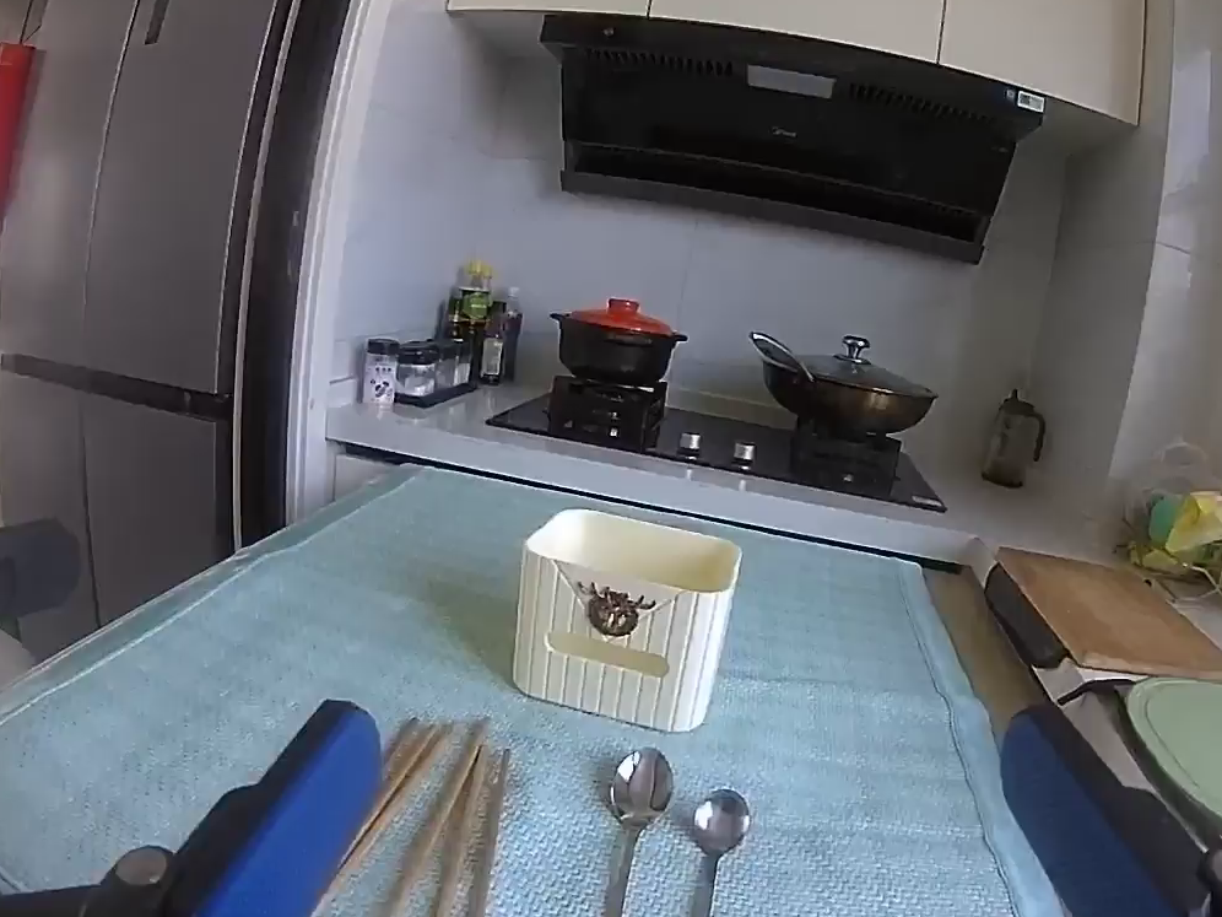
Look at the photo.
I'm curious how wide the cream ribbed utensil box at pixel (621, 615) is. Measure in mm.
Looks like 159 millimetres.
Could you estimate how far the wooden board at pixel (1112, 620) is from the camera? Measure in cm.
72.3 centimetres or so.
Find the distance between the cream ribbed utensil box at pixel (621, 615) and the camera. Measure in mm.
The camera is 551 millimetres from the cream ribbed utensil box at pixel (621, 615).
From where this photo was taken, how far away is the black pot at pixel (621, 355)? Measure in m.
That's 1.300 metres.
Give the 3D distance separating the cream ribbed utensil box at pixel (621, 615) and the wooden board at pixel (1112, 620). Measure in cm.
About 54.4 centimetres, straight-line.
